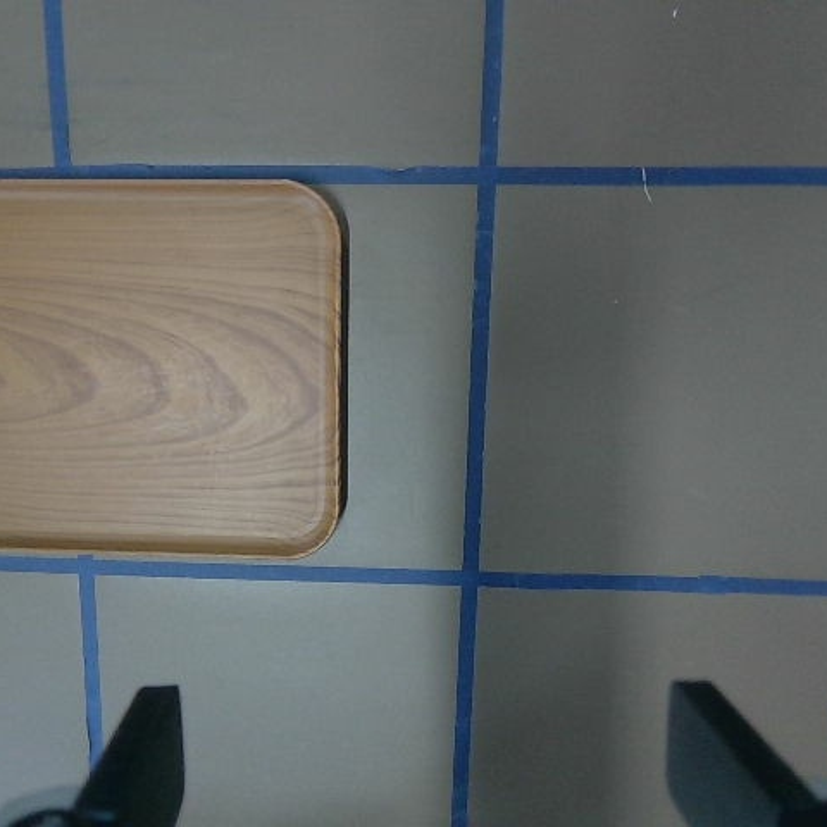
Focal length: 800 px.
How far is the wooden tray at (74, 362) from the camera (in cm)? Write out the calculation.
Physical size ≈ 22.4 cm
Edge pixels: (78, 181), (78, 548)
Size in pixels = 548 − 181 = 367 px
Distance from the camera = focal length × physical size / size in pixels = 800 × 22.4 / 367 = 48.8 cm
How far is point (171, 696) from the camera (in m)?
0.144
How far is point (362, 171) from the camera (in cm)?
44.9
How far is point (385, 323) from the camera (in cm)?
46.5
